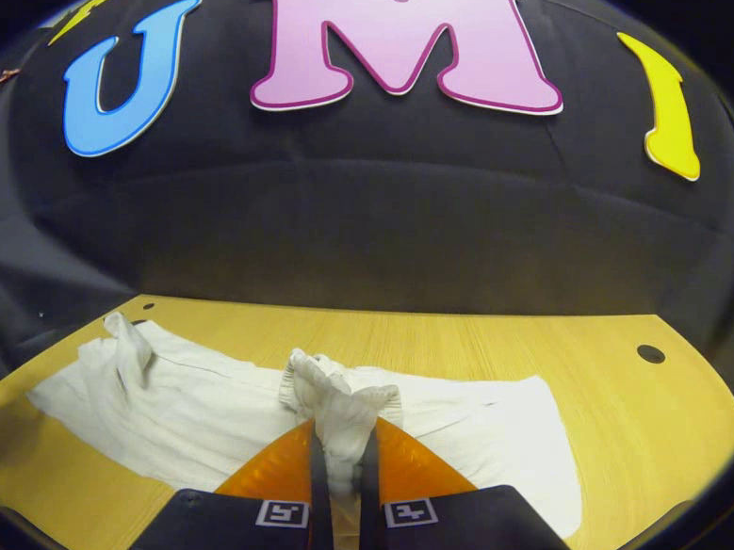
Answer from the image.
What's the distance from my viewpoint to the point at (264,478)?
7.3 cm
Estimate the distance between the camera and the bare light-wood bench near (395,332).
40.6 cm
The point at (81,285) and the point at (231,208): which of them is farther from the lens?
the point at (81,285)
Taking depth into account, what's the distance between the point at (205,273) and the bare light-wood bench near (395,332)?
32.7 cm
